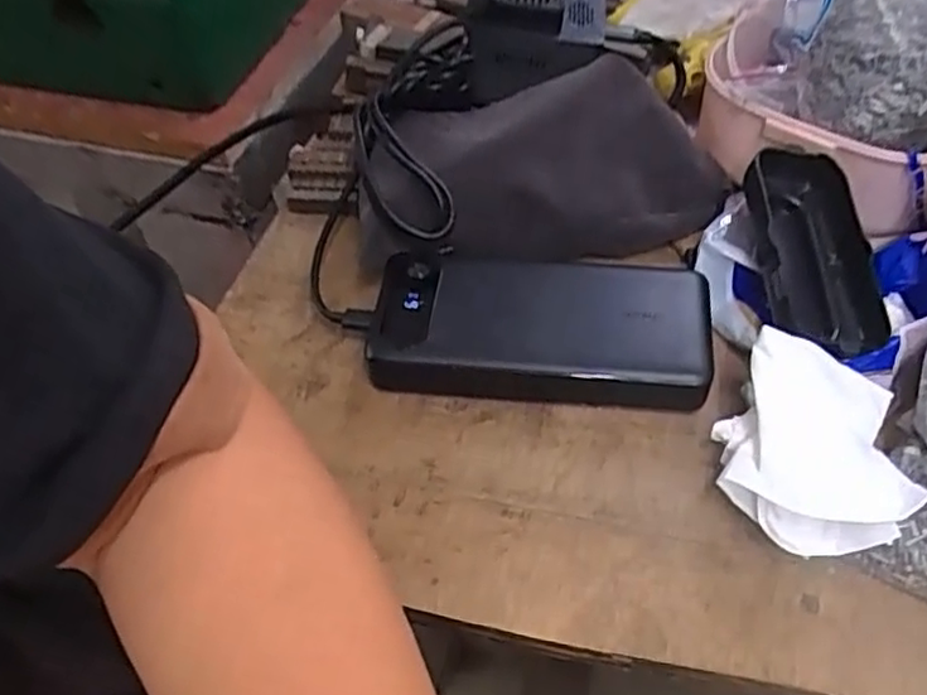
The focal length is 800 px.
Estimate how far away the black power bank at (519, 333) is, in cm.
37.9
